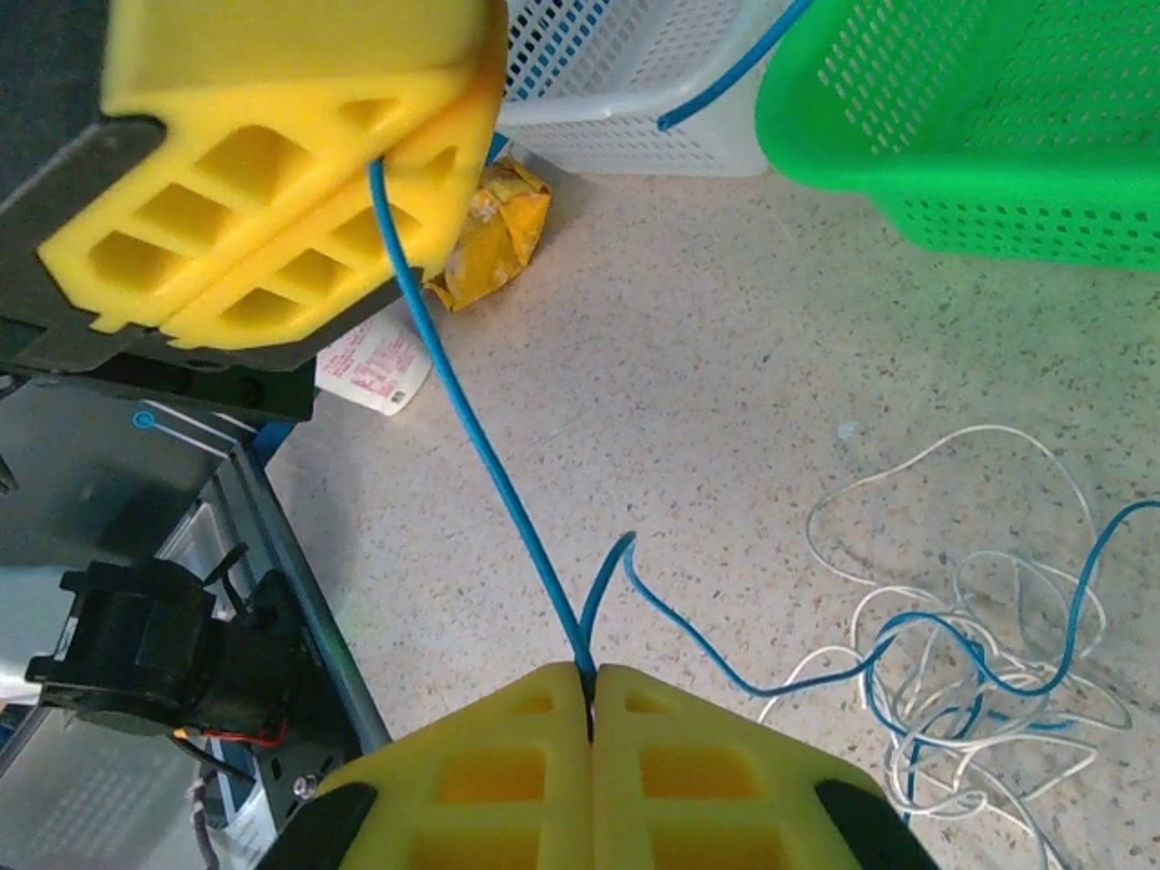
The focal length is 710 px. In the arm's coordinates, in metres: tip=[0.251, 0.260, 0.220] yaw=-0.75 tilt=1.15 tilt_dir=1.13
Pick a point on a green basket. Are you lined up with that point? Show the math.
Green basket: at (997, 122)
Where the gripper would land if it went straight down: (949, 830)
Error right in the image ≈ 0.107 m
Error up in the image ≈ 0.291 m
Image right, in the arm's axes = (cos(yaw), sin(yaw)) = (cos(-0.75), sin(-0.75)) = (0.732, -0.682)
Image up, in the arm's axes = (-sin(yaw), cos(yaw)) = (0.682, 0.732)
Move = error right × image right + error up × image up = 0.107 × (0.732, -0.682) + 0.291 × (0.682, 0.732) = (0.277, 0.140) m
Target = tip + move = (0.251, 0.260) + (0.277, 0.140) = (0.528, 0.400) m
Distance to move = √(0.277² + 0.140²) = 0.310 m
Lined up (within 0.02 m)? 0.310 ≥ 0.02, so no
